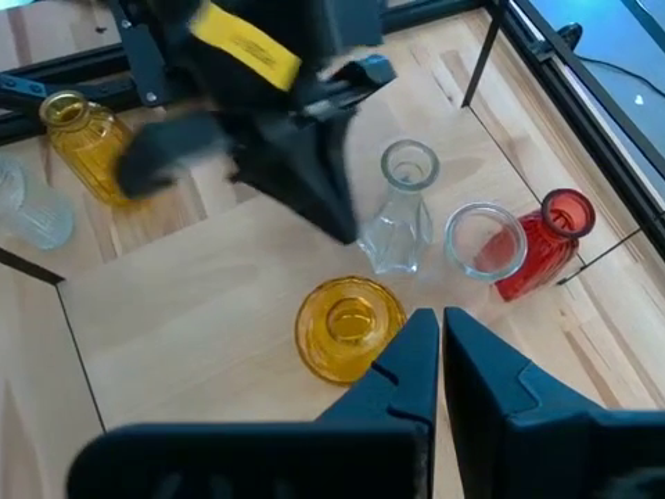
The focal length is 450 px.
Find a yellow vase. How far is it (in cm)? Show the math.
Position in the image: (87, 132)
Edges: (69, 166), (122, 122)
Size in pixels = √((122 - 69)² + (166 - 122)²) = 69 px
Actual size ≈ 5.6 cm
Distance from the camera = focal length · actual size / size in pixels = 450 · 5.6 / 69 = 36.5 cm
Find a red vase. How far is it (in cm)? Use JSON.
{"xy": [556, 223], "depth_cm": 32.2}
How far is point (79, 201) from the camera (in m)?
0.435
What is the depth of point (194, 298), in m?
0.365
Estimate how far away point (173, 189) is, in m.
0.448
